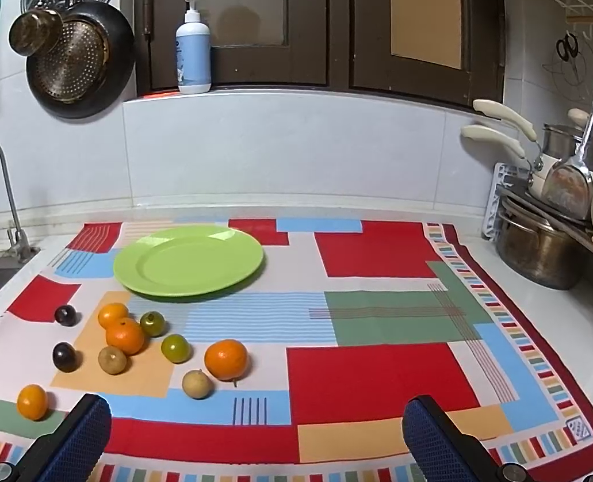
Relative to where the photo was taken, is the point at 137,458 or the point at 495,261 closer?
the point at 137,458

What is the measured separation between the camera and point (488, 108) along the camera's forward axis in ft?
1.74

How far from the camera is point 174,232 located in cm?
56.9

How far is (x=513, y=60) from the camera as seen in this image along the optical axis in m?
0.59

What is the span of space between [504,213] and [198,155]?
0.57 m

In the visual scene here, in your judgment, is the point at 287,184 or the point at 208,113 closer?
the point at 208,113

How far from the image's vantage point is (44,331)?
0.34 meters

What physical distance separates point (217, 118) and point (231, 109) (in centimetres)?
2.9

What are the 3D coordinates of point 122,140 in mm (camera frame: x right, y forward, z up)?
(-305, 567, 192)

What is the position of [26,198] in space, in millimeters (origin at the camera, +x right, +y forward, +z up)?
(-556, 581, 112)

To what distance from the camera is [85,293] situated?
415 millimetres

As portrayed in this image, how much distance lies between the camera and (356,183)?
0.65 metres

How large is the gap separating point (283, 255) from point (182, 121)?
0.29 m

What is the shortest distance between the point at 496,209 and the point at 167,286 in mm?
624

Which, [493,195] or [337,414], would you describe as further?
[493,195]

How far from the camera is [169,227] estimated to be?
60.1cm

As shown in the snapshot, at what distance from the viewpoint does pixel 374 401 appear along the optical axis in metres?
0.29
